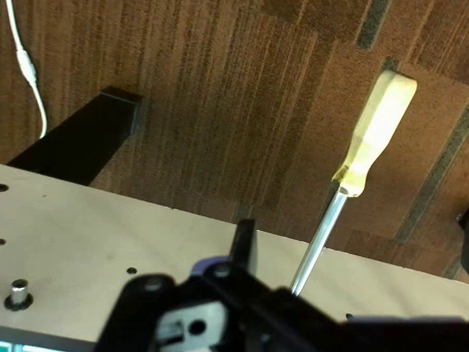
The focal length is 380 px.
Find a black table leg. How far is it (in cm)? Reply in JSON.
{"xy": [80, 135], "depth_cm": 85.7}
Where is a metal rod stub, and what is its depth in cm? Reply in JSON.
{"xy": [19, 294], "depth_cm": 41.7}
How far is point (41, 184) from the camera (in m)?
0.595
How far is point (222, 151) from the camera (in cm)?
122.7
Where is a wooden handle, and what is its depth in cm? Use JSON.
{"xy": [377, 128], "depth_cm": 34.7}
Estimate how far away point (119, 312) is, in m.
0.096
